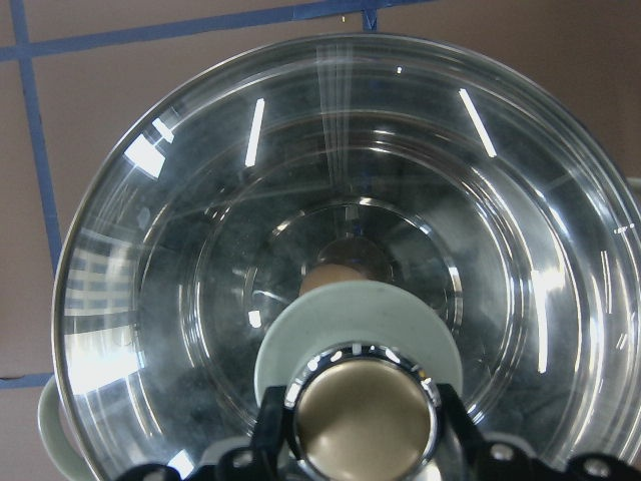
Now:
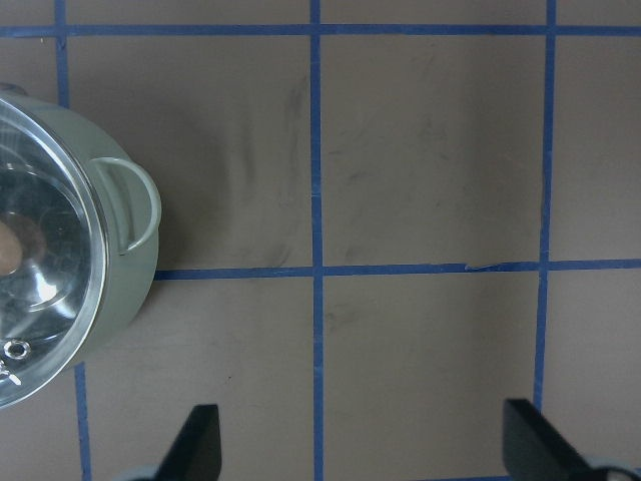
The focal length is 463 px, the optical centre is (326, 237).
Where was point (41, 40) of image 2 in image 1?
[342, 18]
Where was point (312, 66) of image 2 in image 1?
out of view
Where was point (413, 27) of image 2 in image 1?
out of view
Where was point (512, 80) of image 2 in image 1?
out of view
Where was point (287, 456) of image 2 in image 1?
out of view
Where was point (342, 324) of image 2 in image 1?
out of view
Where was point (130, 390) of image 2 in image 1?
out of view
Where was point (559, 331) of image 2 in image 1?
out of view
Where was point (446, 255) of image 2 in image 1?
out of view
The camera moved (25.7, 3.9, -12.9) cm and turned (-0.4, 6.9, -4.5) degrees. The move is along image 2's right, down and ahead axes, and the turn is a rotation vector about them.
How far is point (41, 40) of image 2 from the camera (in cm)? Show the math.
Match in image 1: (342, 18)
Lens distortion: small
With the camera's turn undone = (342, 18) rotated by (0.4, -6.9, 4.5) degrees = (304, 14)
Parallax in x = 304 − 41 = 263 px
Pixels from centre = 304 − 326 = -22 px
Depth = (focal length × move right − pixels from centre × move ahead) ÷ parallax = (463 × 25.7 − (-22) × (-12.9)) ÷ 263 = (11899.1 − 283.8) ÷ 263 = 11615.3 ÷ 263 = 44.2 cm
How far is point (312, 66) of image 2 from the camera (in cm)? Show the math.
Match in image 1: out of view, so can't triangulate
Depth ≈ 45.1 cm
